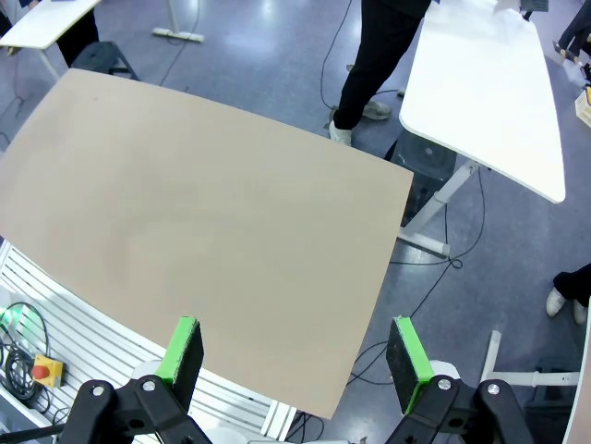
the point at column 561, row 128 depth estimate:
206 cm.
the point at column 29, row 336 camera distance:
72 cm.
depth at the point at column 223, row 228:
71 cm.
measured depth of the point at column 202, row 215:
72 cm.
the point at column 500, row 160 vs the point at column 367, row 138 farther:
The point at column 367, row 138.
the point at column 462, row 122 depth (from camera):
86 cm.
